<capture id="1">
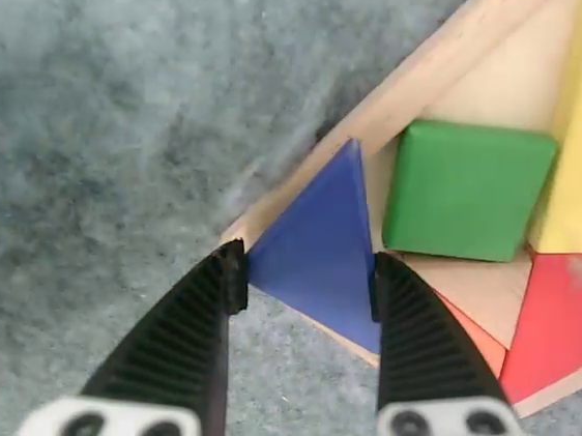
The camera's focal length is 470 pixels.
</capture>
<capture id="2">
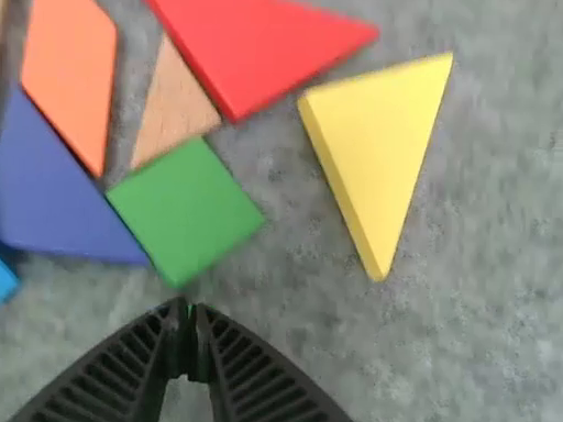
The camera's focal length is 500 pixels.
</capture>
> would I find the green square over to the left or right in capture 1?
right
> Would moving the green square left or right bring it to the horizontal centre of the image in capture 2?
right
